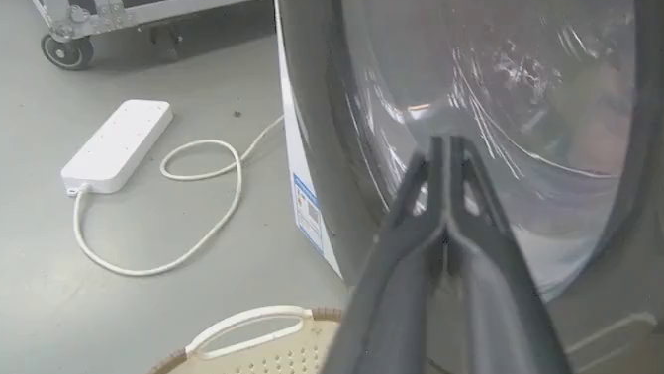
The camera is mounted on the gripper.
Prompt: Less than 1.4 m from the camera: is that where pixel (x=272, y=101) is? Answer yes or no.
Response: yes

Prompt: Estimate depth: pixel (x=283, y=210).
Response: Somewhere near 84.2 cm.

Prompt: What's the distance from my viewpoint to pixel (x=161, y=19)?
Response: Roughly 109.3 cm from the viewpoint.

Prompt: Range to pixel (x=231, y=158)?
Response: 95.1 cm from the camera.

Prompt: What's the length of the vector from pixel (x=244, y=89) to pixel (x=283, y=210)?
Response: Estimated: 40.6 cm.

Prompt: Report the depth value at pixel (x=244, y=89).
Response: It's roughly 113.5 cm from the lens.

